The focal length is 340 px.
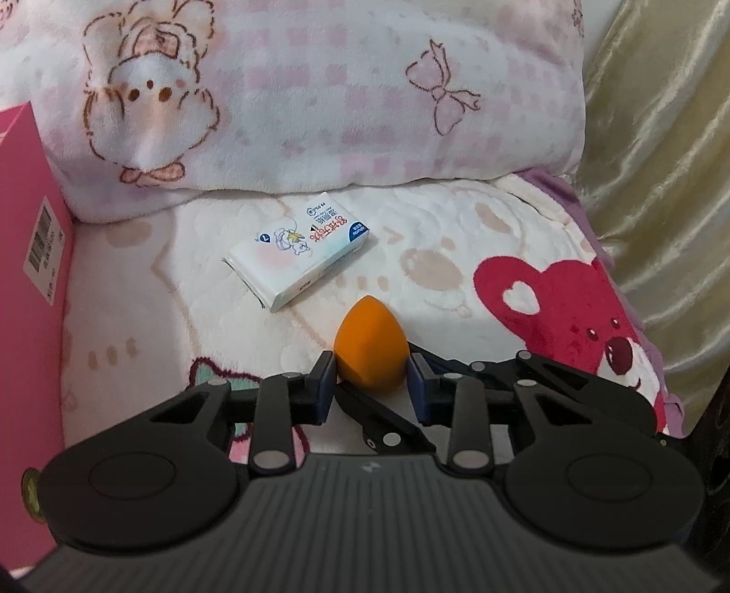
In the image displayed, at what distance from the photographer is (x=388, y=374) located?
0.155 metres

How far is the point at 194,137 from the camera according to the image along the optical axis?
0.176 meters

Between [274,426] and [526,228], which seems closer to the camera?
[274,426]

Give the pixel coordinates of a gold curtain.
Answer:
(662, 137)

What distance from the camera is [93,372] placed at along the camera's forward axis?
0.133 meters

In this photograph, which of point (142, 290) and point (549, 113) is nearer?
point (142, 290)

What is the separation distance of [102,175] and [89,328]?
0.320ft

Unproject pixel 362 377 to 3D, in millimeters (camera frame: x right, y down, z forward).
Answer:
(-3, 43, 149)

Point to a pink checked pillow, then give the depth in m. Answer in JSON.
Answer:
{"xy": [320, 91], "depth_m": 0.200}

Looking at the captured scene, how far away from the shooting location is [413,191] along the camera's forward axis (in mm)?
273

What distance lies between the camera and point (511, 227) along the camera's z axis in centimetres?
29.3

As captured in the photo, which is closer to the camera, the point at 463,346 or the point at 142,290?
the point at 142,290

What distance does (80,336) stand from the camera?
13.9 centimetres

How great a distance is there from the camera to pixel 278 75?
0.185 metres

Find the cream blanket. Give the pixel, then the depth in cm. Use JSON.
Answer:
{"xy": [151, 297], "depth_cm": 16.6}

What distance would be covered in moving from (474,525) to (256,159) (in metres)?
0.221

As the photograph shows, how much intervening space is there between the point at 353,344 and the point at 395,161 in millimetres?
158

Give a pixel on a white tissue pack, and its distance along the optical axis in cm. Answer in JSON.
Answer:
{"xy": [301, 251], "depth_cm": 19.0}

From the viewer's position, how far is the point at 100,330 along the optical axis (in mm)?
146

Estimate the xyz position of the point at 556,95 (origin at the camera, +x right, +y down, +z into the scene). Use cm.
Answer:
(19.0, -18.7, 26.8)

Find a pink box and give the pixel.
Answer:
(32,256)

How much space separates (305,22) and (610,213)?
0.689m

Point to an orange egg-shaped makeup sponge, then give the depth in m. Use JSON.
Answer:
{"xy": [371, 351], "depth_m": 0.154}
